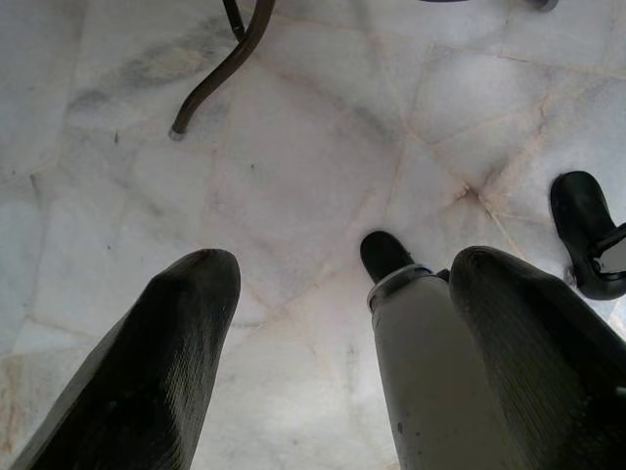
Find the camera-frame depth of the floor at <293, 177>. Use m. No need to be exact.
0.66 metres
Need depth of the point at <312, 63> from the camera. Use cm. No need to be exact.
65 centimetres
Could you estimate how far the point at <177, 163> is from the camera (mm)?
686 millimetres
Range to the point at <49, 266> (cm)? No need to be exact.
73 centimetres
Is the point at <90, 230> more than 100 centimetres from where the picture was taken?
no
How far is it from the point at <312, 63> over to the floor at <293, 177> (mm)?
190 millimetres
